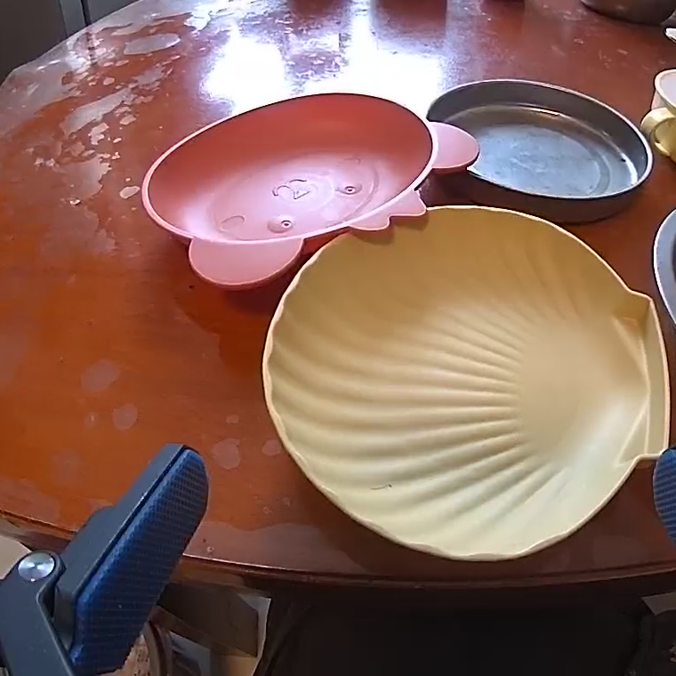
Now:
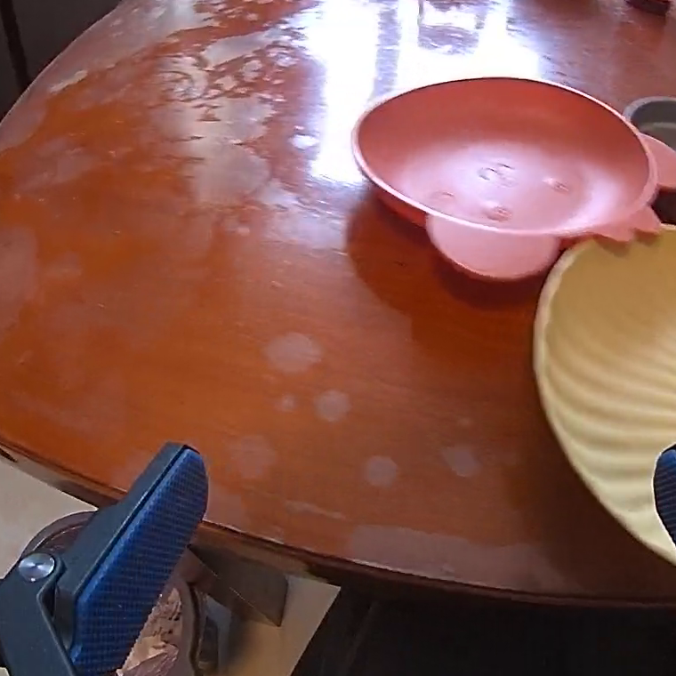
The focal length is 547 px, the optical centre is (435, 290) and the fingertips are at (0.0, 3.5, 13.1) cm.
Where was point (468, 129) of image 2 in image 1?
[267, 152]
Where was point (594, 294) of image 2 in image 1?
[353, 286]
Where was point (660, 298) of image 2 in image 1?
[433, 278]
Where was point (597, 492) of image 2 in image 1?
[317, 473]
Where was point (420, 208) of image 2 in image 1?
[186, 235]
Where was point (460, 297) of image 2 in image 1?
[241, 309]
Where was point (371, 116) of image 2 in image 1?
[169, 158]
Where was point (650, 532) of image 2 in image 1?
[390, 510]
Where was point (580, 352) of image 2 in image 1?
[333, 343]
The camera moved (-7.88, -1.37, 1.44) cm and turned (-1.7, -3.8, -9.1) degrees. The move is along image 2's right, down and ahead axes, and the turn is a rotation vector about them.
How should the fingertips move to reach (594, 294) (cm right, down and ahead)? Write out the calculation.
Same point in image 1: (353, 286)
Lens distortion: small
With the camera's turn undone = (353, 286) rotated by (1.7, 3.8, 9.1) degrees = (393, 260)
Parallax in x = 393 - 594 = -201 px
Pixels from centre = 393 - 435 = -42 px
Depth = (focal length * move right - pixels from centre * move ahead) / parallax = (547 * (-7.88) - (-42) * 1.44) / (-201) = (-4310.36 - (-60.48)) / (-201) = -4249.88 / (-201) = 21.1 cm
Right of the camera ~ 6.3 cm
Down from the camera ~ 0.2 cm
Offset = (right, down, depth) - fingertips = (6.3, 0.2, 21.1) - (0.0, 3.5, 13.1) = (6.3, -3.3, 8.0) cm
Would the fingertips close on that exact spot? no
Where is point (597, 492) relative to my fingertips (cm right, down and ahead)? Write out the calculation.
Same point in image 1: (317, 473)
Lens distortion: too large to triangulate
Depth ~ 13.9 cm
Right of the camera ~ 4.5 cm
Down from the camera ~ 5.6 cm
Offset = (right, down, depth) - fingertips = (4.5, 5.6, 13.9) - (0.0, 3.5, 13.1) = (4.5, 2.1, 0.8) cm
Would the fingertips close on that exact spot? no
